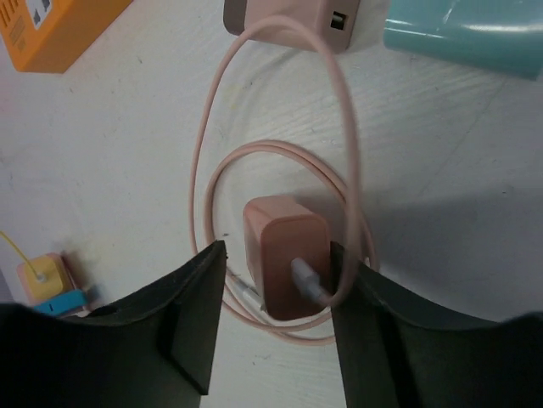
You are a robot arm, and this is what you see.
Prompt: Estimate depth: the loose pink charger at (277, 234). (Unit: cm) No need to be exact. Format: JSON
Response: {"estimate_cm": 11}

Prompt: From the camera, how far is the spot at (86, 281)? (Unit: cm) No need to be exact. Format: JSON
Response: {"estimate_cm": 38}

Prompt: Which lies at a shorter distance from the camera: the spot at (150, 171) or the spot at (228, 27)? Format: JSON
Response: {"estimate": "spot at (228, 27)"}

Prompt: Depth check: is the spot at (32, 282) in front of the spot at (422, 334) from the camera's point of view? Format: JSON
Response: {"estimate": false}

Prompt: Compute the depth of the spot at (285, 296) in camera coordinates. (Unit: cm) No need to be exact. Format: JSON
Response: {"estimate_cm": 12}

